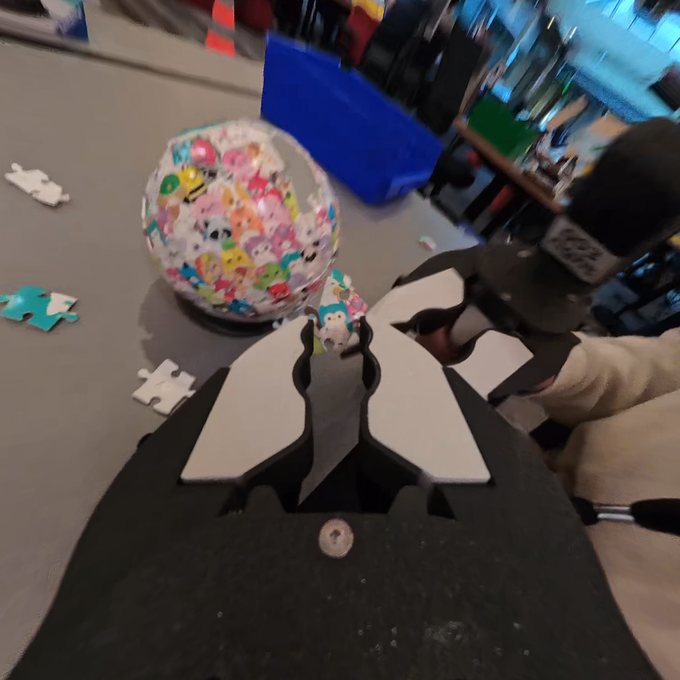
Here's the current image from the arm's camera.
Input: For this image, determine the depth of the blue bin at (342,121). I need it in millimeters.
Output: Its depth is about 435 millimeters.
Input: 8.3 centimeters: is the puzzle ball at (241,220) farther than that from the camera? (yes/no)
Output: Yes.
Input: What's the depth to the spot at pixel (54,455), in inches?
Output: The spot at pixel (54,455) sits about 5.7 inches away.
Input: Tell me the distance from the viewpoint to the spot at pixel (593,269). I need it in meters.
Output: It's 0.164 meters away.
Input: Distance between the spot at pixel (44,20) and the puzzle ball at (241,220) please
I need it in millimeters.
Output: Roughly 511 millimeters in a straight line.
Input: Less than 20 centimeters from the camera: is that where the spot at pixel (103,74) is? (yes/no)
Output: No.
